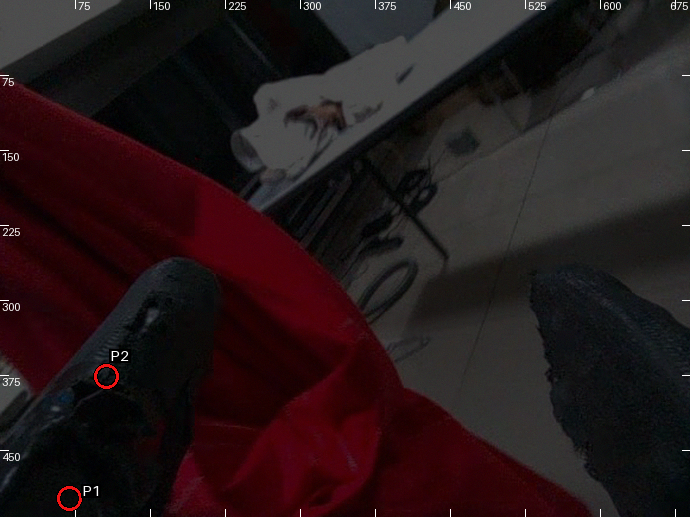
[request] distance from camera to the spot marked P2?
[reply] 6.2 cm
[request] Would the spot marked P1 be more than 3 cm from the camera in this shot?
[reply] yes
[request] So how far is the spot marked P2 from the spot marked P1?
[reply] 1.4 cm
